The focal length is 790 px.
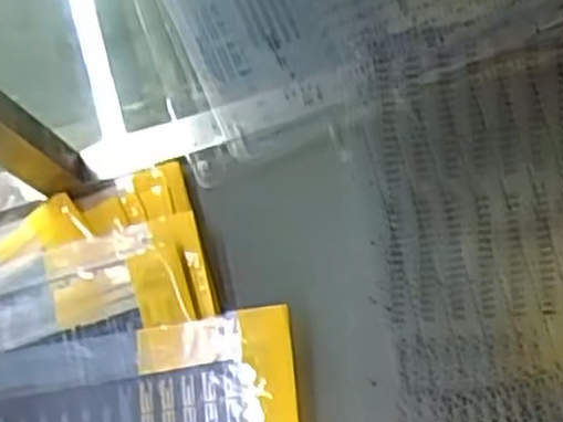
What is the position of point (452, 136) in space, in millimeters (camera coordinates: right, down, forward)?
(128, -56, 581)

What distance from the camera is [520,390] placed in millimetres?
507

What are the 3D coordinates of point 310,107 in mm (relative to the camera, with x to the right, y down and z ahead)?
(26, -79, 629)

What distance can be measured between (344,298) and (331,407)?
7.7 centimetres

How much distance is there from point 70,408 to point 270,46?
305mm

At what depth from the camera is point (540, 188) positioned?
0.548m

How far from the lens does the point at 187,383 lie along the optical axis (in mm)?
554

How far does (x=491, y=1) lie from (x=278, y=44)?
0.174m

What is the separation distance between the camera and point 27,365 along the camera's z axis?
591 mm

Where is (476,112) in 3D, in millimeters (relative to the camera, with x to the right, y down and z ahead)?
(146, -75, 584)

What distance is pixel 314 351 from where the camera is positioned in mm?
553

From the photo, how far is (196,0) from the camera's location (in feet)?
2.245

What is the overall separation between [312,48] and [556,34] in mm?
192

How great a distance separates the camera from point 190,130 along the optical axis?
0.646 meters

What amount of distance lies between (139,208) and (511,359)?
11.35 inches

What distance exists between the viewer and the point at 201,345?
1.842ft

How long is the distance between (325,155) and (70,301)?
8.05 inches

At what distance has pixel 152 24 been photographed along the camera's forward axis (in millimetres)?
685
